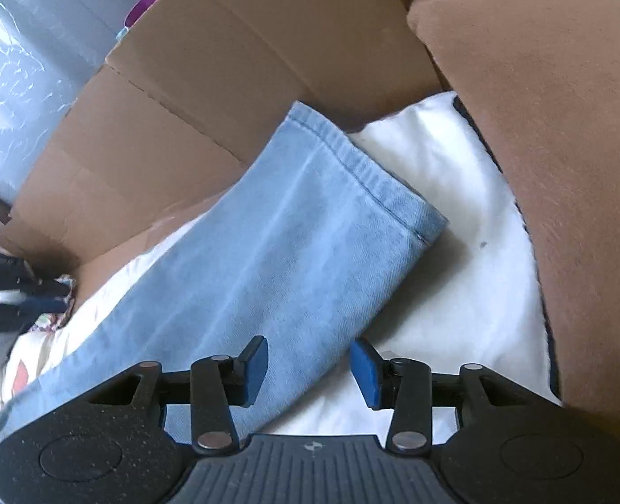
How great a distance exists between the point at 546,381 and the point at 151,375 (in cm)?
14.1

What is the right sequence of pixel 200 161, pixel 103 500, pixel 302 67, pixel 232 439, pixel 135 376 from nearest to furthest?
pixel 103 500, pixel 232 439, pixel 135 376, pixel 302 67, pixel 200 161

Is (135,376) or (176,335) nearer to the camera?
(135,376)

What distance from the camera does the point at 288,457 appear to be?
51mm

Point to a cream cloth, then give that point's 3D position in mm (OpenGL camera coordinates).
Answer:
(452, 240), at (72, 6, -157)

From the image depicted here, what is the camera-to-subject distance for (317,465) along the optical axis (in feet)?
0.160

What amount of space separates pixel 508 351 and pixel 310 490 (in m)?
0.110

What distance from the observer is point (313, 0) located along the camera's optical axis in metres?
0.167

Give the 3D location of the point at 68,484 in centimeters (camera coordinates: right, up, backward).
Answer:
(-4.1, -3.8, -3.3)

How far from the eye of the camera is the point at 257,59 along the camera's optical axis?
0.675 ft

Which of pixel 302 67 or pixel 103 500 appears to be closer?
pixel 103 500

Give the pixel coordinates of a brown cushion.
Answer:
[577, 133]

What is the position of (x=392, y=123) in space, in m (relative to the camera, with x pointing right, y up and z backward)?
(0.060, 0.095, -0.225)

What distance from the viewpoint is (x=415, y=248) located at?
14.8 cm

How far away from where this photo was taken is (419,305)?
153mm

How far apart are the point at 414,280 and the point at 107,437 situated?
0.483 ft

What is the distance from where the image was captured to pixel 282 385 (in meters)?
0.163

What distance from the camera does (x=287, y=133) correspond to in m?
0.243

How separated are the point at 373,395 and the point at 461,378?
26mm
